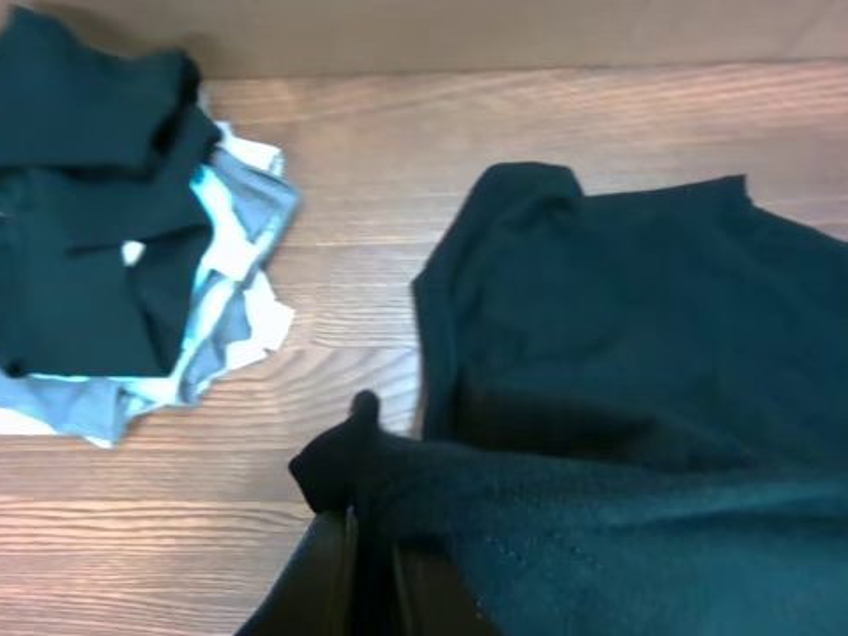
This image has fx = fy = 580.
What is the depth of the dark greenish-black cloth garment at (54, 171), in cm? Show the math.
True size ≈ 20.4 cm
Edge pixels: (1, 367), (88, 48)
Size in the image = √((88 - 1)² + (367 - 48)²) = 331 px
Depth = focal length × true size / size in the image = 580 × 20.4 / 331 = 35.7 cm
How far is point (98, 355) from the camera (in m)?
0.35
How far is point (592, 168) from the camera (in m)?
0.50
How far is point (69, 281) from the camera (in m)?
0.34
